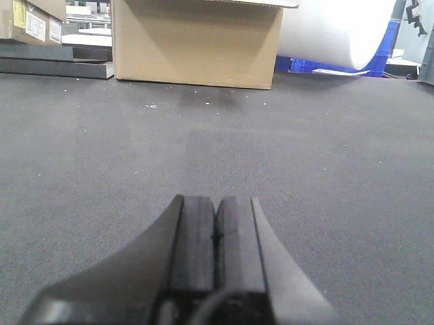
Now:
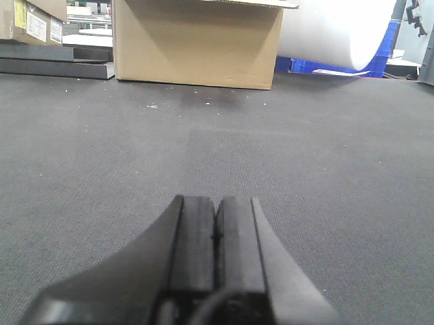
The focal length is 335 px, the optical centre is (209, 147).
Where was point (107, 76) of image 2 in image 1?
[106, 76]
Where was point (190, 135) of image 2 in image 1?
[190, 135]
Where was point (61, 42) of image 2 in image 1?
[60, 41]
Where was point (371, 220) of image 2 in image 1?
[371, 220]
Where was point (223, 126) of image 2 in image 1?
[223, 126]
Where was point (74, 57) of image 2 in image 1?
[74, 56]
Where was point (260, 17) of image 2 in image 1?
[259, 16]
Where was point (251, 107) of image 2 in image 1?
[250, 107]
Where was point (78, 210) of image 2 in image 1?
[77, 210]
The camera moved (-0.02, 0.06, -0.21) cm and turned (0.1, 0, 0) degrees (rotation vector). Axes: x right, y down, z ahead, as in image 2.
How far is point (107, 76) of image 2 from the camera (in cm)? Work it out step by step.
Same point in image 1: (106, 76)
Lens distortion: small
Corrected for the turn = (106, 76) rotated by (-0.1, 0, 0) degrees = (106, 77)
Shift in x = 106 - 107 = -1 px, too small to triangulate
Depth by eye ≈ 91.8 cm
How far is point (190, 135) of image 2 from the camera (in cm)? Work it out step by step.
Same point in image 1: (190, 135)
Lens distortion: small
Corrected for the turn = (190, 135) rotated by (-0.1, 0, 0) degrees = (190, 136)
Shift in y = 136 - 135 = 1 px, too small to triangulate
Depth by eye ≈ 58.2 cm
